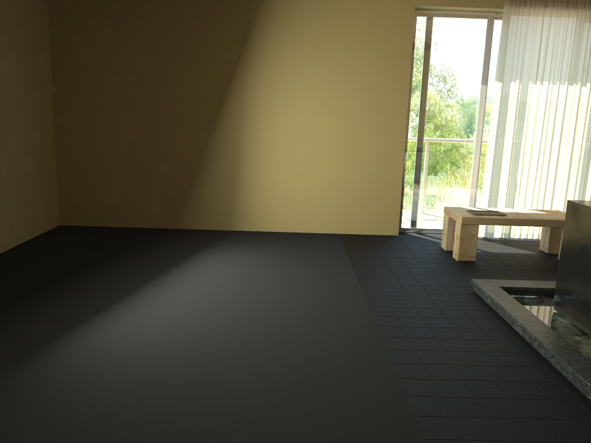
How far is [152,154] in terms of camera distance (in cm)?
525

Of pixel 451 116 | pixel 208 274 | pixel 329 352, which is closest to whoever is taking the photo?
pixel 329 352

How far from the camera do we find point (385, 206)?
5.38m

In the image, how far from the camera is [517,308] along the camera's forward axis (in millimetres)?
3180

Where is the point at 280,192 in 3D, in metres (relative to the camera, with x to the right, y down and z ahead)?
(-0.16, -0.22, 5.34)

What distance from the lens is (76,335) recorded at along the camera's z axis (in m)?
2.77

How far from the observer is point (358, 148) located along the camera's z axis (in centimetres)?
526

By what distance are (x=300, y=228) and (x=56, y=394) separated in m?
3.45

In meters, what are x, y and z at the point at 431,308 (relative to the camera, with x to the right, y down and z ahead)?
(0.90, 0.62, 3.36)

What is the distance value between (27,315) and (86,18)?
3.23 metres

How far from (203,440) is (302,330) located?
1.10 meters

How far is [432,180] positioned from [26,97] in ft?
13.3

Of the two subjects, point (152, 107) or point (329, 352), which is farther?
point (152, 107)

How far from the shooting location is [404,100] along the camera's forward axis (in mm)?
5178

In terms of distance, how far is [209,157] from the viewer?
5263 millimetres

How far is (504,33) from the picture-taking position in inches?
198

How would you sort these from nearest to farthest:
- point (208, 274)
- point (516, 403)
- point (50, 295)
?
point (516, 403), point (50, 295), point (208, 274)

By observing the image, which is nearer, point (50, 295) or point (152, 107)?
point (50, 295)

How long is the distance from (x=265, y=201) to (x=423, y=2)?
2513 mm

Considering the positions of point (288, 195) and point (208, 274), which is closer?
point (208, 274)

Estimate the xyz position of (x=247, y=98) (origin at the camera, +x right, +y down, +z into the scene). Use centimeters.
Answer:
(-49, -116, 516)

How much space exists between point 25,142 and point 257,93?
2.20 meters

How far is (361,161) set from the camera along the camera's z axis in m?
5.29
